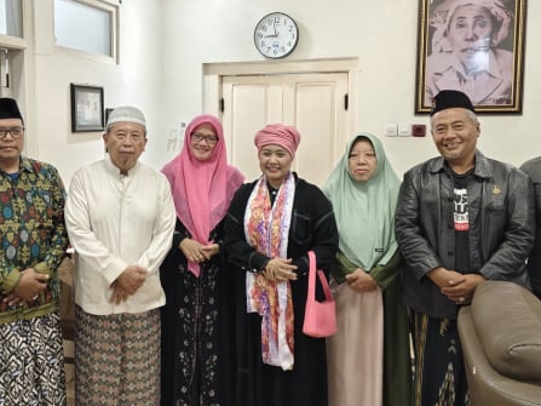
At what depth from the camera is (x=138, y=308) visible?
2.36 meters

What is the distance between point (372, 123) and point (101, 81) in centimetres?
200

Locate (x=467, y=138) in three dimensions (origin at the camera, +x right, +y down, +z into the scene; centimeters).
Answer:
(72, -23, 230)

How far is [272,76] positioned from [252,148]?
23.5 inches

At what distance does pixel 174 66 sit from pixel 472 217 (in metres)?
3.39

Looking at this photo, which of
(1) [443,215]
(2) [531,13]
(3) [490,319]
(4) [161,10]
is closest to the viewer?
(3) [490,319]

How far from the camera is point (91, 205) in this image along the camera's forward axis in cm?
231

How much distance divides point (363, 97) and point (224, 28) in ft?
4.16

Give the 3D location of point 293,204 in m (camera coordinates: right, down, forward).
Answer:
(0.09, 0.00, 2.43)

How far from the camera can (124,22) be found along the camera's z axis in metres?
4.51

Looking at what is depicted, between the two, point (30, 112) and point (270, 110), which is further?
point (270, 110)

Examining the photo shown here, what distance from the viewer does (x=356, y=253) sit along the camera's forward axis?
96.5 inches

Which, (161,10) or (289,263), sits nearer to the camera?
(289,263)

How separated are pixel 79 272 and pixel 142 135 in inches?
23.5

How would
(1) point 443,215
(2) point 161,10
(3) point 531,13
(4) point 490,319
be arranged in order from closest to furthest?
(4) point 490,319
(1) point 443,215
(3) point 531,13
(2) point 161,10

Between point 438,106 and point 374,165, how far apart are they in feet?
1.06

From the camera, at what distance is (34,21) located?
3.48 m

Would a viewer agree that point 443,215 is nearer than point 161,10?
Yes

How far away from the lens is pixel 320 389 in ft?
8.10

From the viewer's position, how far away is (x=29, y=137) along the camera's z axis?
3.52 m

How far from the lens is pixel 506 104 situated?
4348 millimetres

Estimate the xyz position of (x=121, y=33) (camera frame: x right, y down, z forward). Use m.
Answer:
(-1.11, -1.26, 4.48)

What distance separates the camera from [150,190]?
2425 millimetres
